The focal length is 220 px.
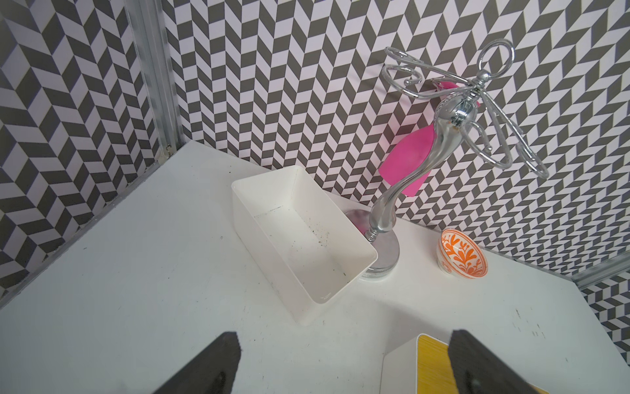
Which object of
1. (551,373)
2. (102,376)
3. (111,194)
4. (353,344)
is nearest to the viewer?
(102,376)

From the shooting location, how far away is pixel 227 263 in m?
0.355

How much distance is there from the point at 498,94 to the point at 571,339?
561 mm

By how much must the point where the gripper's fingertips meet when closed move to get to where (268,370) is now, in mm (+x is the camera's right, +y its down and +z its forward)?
(-87, 143, 192)

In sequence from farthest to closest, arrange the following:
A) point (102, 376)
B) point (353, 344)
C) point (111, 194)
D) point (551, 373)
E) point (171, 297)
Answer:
point (551, 373), point (111, 194), point (353, 344), point (171, 297), point (102, 376)

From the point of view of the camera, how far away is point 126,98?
37.6 centimetres

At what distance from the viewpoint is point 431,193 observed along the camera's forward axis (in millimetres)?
534

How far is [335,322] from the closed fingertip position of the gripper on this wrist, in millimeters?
286

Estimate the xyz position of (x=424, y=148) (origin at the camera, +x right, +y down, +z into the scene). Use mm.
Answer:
(154, -102, 378)

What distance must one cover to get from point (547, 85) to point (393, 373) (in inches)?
19.34

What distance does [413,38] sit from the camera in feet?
1.125

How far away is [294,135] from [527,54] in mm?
411

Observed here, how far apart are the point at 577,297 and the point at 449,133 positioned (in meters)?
0.733

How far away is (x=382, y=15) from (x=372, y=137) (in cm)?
18.3

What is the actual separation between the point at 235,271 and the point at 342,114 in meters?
0.331

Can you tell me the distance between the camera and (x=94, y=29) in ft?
0.982

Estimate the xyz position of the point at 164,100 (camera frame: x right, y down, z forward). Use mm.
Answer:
(-329, -203, 426)

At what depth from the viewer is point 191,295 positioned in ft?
1.017

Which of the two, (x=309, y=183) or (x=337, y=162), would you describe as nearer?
(x=309, y=183)

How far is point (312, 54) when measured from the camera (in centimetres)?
37.2

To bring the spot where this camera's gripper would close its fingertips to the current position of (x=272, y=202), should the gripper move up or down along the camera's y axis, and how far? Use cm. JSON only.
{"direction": "up", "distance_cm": 6.7}

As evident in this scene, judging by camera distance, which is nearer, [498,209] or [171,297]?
[171,297]

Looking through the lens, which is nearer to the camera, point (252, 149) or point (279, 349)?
point (279, 349)

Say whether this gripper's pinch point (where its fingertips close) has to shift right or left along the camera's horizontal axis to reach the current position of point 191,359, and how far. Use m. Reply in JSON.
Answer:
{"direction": "left", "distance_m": 0.176}

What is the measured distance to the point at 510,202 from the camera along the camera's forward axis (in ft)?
1.724

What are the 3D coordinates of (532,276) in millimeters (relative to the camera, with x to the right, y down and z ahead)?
(559, 169, 624)

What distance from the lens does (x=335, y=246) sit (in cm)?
41.0
